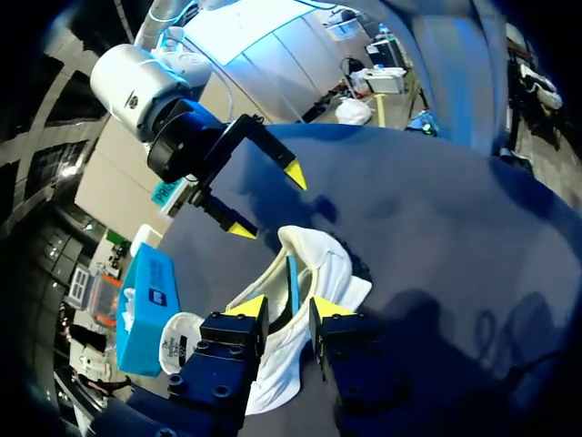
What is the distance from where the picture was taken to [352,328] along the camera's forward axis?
0.069 metres

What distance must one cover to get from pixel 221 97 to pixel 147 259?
1819mm

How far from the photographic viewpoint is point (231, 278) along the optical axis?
370 mm

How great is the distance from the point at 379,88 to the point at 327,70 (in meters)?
0.790

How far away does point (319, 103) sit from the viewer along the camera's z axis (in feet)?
7.020

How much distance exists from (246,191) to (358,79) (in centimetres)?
215.5

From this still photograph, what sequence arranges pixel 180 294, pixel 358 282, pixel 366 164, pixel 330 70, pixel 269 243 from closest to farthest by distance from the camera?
pixel 358 282
pixel 366 164
pixel 269 243
pixel 180 294
pixel 330 70

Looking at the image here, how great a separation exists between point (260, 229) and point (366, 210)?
21.4 centimetres

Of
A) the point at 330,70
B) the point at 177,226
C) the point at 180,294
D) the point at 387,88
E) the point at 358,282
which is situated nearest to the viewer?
the point at 358,282

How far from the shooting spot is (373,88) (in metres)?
1.672

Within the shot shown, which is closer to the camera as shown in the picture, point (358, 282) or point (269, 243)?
point (358, 282)

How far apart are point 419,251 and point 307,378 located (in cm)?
21.4

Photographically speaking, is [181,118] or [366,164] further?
[366,164]

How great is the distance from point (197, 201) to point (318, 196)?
20.8cm

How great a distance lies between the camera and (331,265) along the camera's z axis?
0.553ft

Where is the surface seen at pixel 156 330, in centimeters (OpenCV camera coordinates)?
(-30.9, 25.1, 31.5)

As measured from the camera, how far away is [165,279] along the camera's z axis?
0.488m

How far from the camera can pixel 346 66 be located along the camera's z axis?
1.867 metres

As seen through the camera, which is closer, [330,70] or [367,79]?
[367,79]

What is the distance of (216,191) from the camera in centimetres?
64.8

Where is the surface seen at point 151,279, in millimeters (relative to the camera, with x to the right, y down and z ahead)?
(-402, 163, 437)

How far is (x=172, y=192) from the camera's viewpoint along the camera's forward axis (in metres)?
1.470

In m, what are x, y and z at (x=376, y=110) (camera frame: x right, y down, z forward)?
(0.876, -1.139, 1.568)
